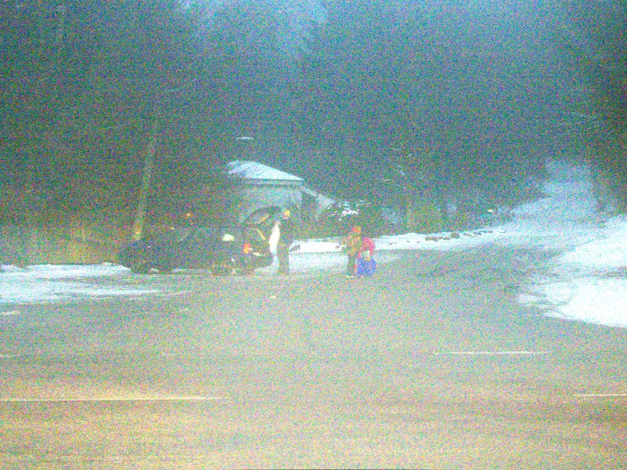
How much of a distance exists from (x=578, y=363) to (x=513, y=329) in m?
5.79

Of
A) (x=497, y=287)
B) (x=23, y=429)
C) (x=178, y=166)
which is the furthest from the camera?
(x=178, y=166)

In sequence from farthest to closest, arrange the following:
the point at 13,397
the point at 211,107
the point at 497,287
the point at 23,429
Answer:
the point at 211,107
the point at 497,287
the point at 13,397
the point at 23,429

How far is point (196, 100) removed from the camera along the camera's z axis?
41.8m

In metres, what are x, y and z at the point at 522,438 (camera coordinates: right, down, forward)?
(1.47, 1.42, 9.40)

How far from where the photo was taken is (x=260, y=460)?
27.7ft

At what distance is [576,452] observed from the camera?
29.1 feet

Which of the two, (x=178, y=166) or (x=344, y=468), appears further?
(x=178, y=166)

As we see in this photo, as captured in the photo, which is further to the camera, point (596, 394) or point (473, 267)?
point (473, 267)

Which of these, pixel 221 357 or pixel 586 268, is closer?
pixel 221 357

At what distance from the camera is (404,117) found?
6677cm

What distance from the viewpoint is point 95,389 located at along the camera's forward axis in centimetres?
1144

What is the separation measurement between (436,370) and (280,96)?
28.1m

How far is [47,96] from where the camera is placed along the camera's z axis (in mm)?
37611

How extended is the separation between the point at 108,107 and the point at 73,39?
6707 mm

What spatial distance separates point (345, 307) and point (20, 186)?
15307mm

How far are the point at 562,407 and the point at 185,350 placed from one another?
5.74 meters

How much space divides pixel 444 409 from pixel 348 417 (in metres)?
0.92

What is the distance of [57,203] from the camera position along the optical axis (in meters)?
36.8

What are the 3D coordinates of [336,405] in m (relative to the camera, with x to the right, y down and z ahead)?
(0.18, 1.35, 10.74)

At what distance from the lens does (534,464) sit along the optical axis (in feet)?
27.4

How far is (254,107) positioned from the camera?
4146 centimetres

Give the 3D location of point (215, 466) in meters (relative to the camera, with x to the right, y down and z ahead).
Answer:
(-0.61, 1.43, 8.35)
